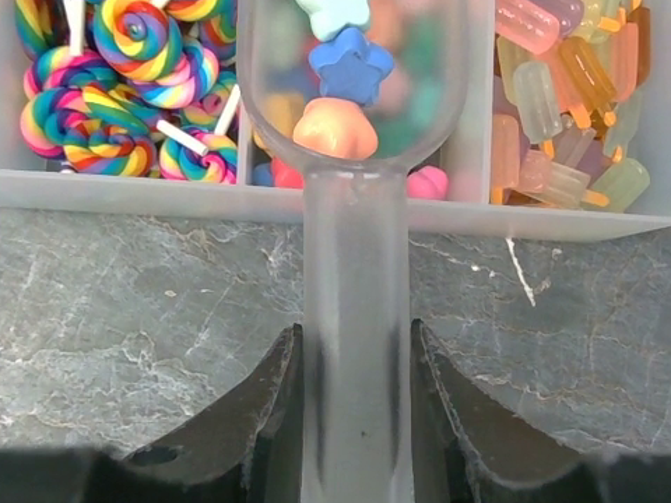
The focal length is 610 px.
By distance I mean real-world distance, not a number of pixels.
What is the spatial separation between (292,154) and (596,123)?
0.13 meters

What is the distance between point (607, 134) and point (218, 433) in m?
0.19

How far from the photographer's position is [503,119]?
21.0 cm

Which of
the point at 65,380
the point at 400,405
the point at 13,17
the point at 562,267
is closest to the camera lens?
the point at 400,405

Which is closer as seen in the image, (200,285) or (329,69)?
(329,69)

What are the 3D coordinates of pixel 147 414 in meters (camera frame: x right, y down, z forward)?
(-0.066, 0.058, 0.215)

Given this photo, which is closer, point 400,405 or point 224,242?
point 400,405

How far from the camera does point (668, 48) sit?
0.674 ft

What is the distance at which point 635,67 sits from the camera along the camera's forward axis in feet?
0.70

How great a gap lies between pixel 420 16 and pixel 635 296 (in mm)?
154

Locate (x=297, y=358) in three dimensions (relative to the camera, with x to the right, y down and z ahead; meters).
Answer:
(-0.008, 0.022, 0.122)

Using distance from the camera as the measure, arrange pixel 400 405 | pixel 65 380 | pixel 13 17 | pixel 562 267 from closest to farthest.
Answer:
1. pixel 400 405
2. pixel 13 17
3. pixel 65 380
4. pixel 562 267

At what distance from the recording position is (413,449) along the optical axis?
0.391 feet

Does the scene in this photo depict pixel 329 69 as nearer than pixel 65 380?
Yes

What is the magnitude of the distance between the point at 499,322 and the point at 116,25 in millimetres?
167

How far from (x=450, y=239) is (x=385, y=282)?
102 mm

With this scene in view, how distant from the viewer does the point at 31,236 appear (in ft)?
0.72

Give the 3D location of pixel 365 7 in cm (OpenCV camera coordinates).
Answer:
(0.8, -6.0, 15.0)

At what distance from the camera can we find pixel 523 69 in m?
0.21

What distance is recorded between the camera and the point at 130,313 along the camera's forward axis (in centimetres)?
21.8

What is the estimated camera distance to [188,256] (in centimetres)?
22.3

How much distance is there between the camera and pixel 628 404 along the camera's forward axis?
0.765 ft

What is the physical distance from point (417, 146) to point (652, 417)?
16.7 centimetres
